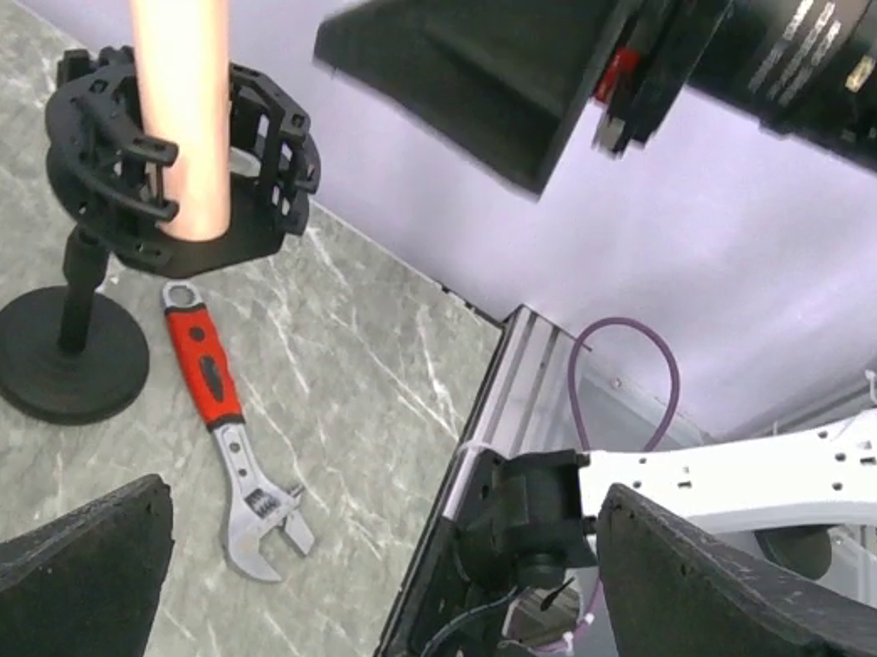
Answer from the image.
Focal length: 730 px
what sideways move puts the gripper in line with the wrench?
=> left 0.105m
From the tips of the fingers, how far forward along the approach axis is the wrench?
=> 0.201m
